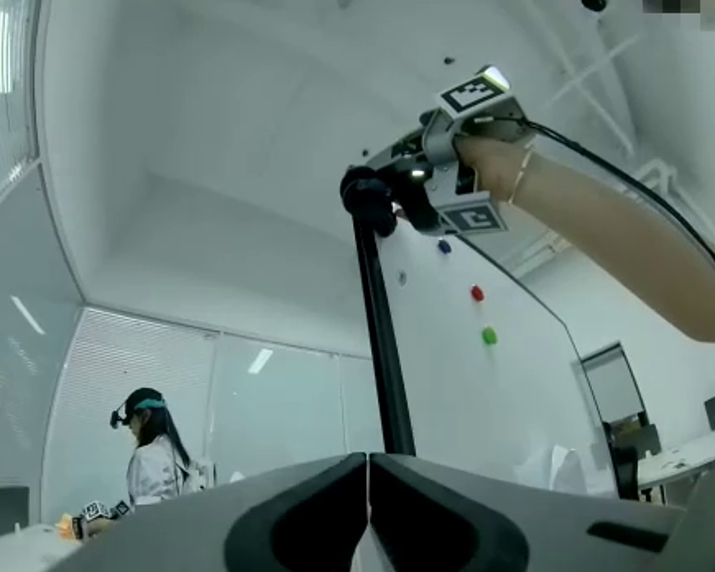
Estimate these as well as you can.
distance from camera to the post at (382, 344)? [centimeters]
About 19.5 cm
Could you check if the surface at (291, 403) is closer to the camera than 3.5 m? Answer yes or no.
Yes
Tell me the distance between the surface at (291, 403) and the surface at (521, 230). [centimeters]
About 286.8 cm
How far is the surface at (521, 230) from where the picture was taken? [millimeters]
About 2378 mm
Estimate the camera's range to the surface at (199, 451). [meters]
About 1.346 m
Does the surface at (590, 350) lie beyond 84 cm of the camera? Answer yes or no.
Yes
